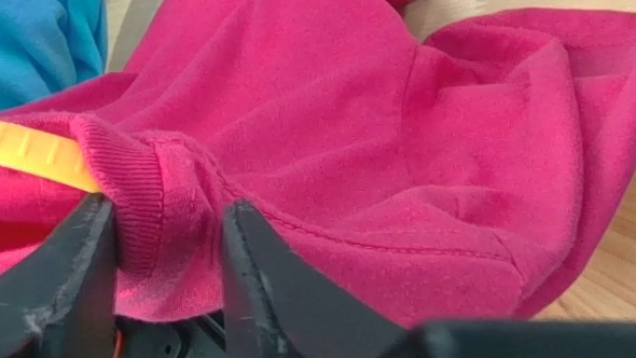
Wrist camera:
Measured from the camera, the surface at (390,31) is 348 mm away.
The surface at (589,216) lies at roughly 263 mm from the camera.
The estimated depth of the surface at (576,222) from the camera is 253 mm.
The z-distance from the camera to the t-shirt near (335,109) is 328 mm.
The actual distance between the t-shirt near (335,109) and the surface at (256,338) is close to 248 mm.
